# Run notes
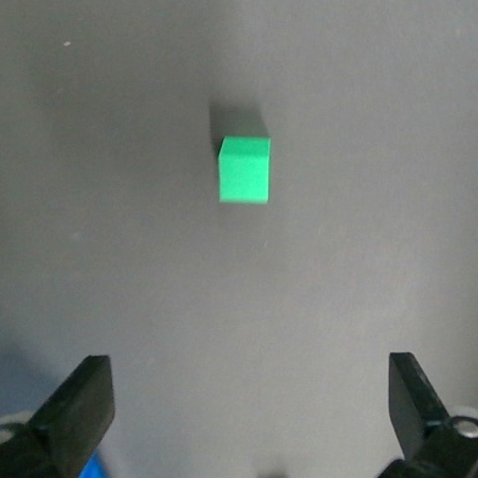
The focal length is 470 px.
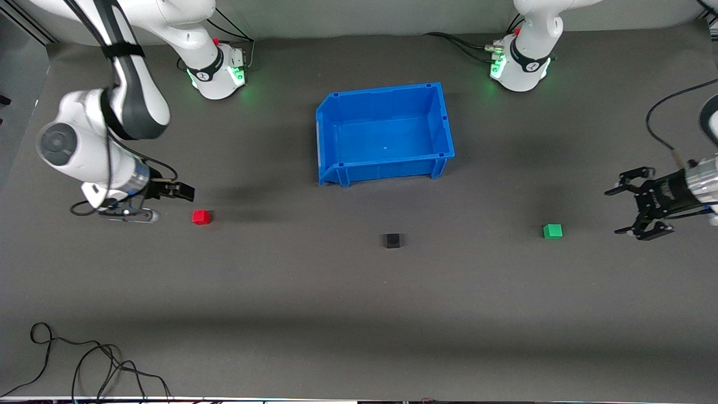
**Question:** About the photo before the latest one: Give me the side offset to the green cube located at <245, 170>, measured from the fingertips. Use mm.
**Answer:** Left: 15 mm

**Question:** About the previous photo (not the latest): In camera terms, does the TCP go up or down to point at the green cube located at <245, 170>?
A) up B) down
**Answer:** A

